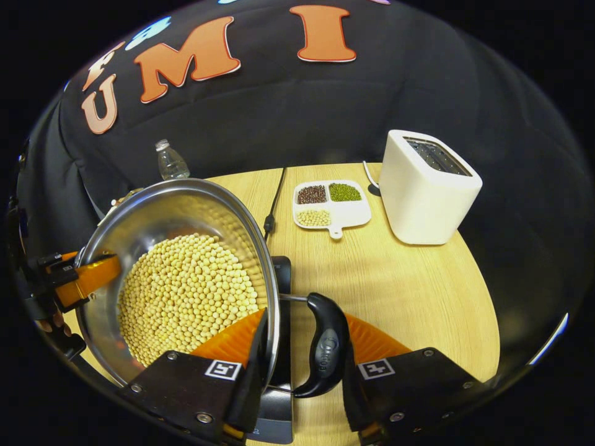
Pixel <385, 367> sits 5.5 cm from the camera.
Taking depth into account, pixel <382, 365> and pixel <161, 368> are 9.1 cm apart.
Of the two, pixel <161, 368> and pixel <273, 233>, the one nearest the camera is pixel <161, 368>.
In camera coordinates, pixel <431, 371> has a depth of 4.4 cm.
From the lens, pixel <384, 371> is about 5.2 cm away.
